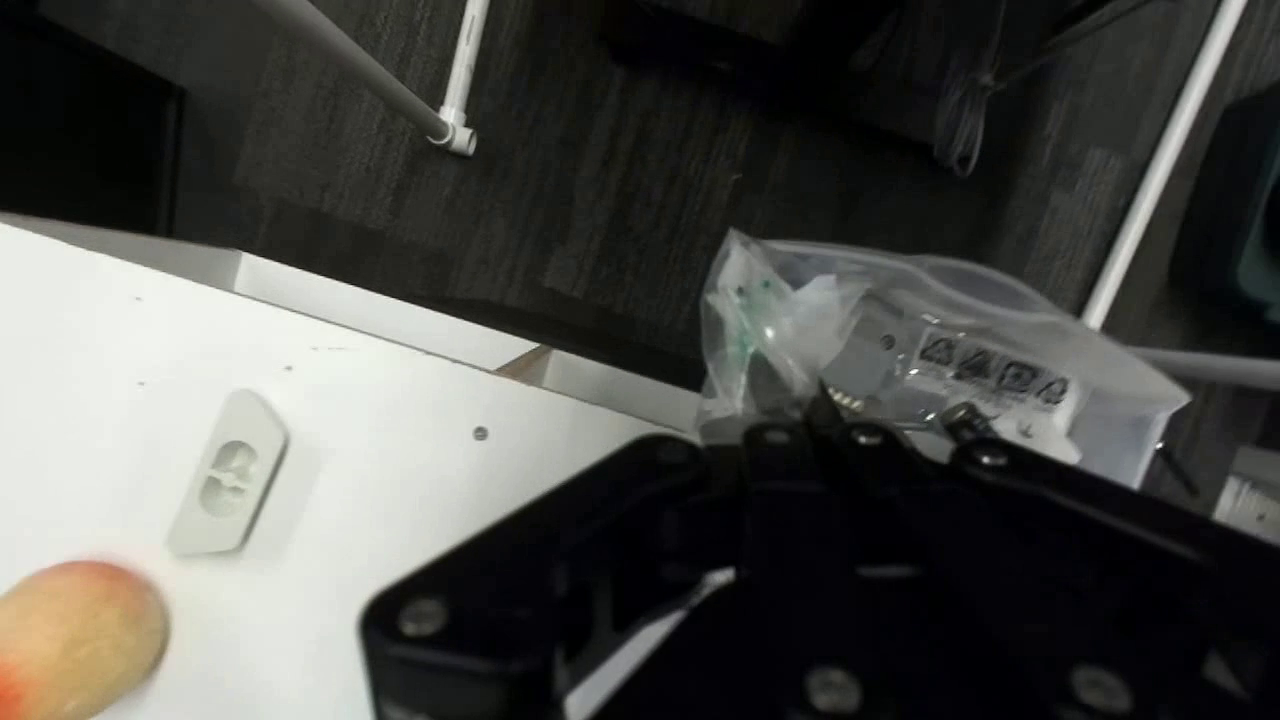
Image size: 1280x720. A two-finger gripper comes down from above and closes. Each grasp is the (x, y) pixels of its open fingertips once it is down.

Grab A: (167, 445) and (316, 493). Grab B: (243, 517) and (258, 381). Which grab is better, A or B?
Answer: A

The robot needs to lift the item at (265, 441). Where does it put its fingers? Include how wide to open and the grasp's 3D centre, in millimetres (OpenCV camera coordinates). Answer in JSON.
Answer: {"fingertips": [[188, 454], [291, 495]], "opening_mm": 57, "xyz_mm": [-213, 59, 389]}

